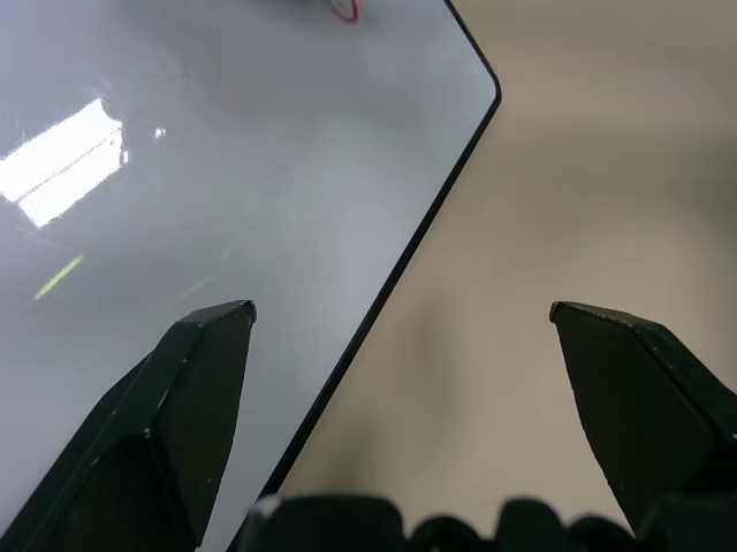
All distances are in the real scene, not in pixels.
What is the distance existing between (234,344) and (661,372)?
0.239 feet

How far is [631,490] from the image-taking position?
7.5 cm

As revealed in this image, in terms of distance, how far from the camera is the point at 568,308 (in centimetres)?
10.0

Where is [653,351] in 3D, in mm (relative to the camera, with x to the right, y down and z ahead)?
(45, 12, 71)

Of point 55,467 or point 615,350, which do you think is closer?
point 55,467

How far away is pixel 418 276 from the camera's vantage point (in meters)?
0.192

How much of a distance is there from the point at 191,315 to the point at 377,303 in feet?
0.339

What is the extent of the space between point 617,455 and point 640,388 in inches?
0.58

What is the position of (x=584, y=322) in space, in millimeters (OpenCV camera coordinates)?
(44, 9, 92)

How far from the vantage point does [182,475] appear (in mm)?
63

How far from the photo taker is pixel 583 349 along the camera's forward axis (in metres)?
0.091

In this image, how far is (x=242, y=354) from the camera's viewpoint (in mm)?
94

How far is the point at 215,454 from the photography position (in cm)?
7.5

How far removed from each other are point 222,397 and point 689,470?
2.85 inches

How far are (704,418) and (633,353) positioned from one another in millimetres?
15

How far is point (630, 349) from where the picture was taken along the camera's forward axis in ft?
0.246

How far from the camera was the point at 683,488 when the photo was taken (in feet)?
0.210

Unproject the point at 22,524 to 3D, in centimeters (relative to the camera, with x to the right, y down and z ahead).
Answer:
(-4.0, 2.9, 5.2)

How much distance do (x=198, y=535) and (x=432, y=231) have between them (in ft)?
0.523
